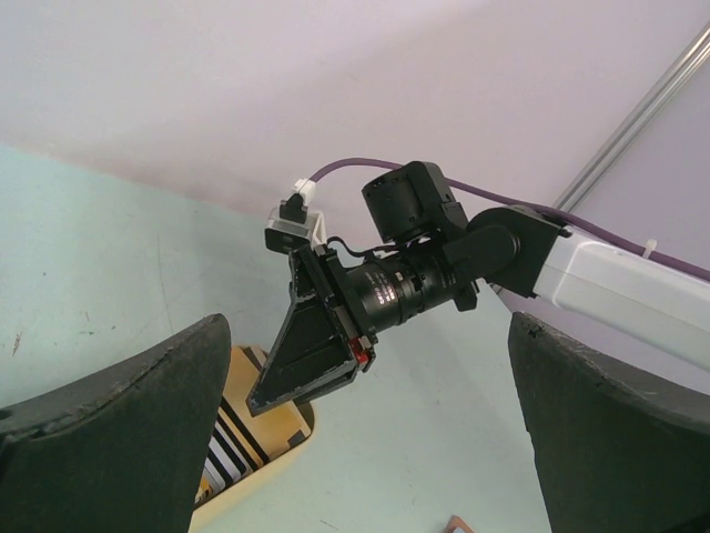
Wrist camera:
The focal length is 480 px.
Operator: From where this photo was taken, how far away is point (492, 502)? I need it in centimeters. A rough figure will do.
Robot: about 47 centimeters
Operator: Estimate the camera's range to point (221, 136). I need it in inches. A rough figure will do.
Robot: about 23 inches
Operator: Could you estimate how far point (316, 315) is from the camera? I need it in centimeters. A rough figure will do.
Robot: about 34 centimeters
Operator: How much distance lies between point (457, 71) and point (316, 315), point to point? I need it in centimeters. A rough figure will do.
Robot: about 45 centimeters
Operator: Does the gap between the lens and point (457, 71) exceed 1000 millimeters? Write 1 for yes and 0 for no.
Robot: 0
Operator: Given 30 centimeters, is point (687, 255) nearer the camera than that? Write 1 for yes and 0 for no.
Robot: 0
